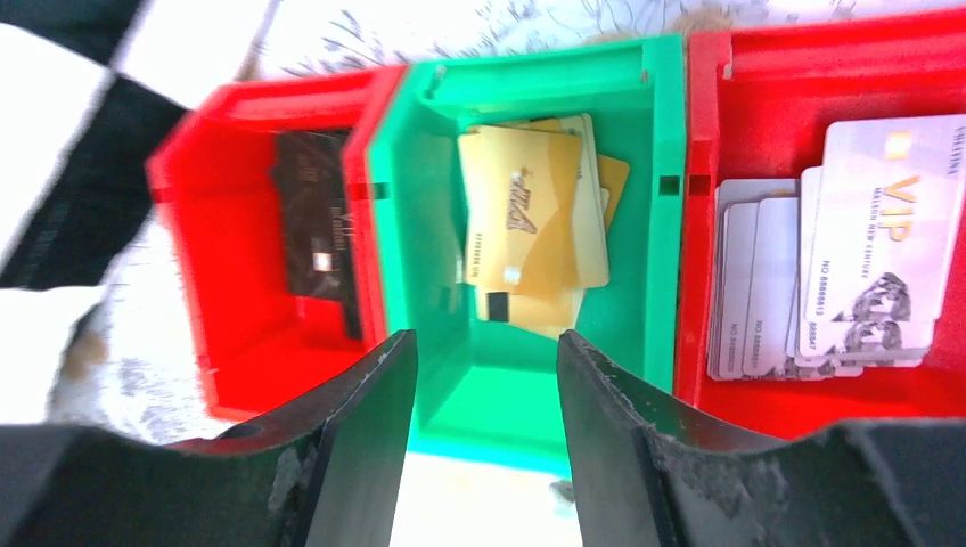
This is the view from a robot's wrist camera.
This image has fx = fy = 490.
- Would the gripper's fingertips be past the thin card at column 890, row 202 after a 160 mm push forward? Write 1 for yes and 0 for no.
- 1
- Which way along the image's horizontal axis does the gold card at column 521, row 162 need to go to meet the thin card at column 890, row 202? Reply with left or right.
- Right.
